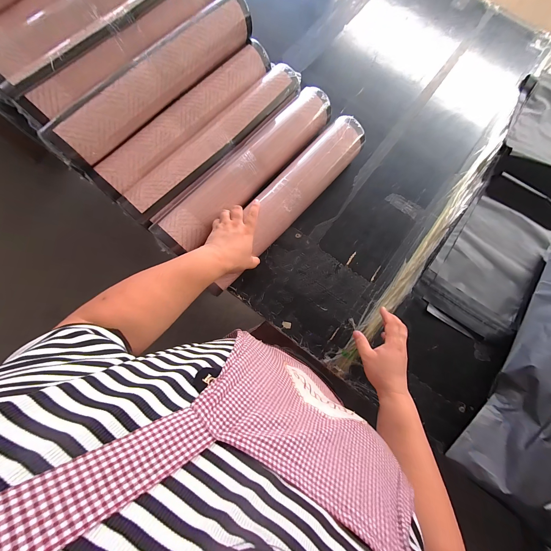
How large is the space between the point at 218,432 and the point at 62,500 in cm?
9.6

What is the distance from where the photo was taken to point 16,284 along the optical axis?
1.584 meters

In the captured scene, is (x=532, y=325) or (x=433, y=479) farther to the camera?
(x=532, y=325)

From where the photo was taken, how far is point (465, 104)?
64.7 cm

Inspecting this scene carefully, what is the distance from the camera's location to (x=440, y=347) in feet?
1.820

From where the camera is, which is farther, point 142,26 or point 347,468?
point 142,26

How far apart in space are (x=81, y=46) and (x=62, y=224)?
1565 millimetres

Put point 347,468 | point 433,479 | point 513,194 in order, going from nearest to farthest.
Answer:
point 347,468
point 433,479
point 513,194

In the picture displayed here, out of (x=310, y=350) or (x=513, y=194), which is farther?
(x=513, y=194)

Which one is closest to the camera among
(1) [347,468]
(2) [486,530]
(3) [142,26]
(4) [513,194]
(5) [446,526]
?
(1) [347,468]

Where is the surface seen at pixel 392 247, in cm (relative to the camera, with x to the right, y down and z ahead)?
(27.7, -6.6, 56.3)

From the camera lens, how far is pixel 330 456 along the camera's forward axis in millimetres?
232

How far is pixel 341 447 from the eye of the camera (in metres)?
0.247

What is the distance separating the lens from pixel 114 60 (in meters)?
0.476

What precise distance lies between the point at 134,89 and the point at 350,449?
25.93 inches

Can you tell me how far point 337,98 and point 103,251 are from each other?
1913 millimetres

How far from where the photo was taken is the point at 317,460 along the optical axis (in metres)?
0.221

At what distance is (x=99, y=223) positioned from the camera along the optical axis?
170.0 centimetres

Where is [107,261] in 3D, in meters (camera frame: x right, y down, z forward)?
(-1.308, -0.108, 1.858)

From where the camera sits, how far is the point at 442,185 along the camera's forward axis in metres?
0.595

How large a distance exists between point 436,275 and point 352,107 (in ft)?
1.589

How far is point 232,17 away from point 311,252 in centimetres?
51.6

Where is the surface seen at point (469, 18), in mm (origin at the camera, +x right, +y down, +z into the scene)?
(565, -747, 695)
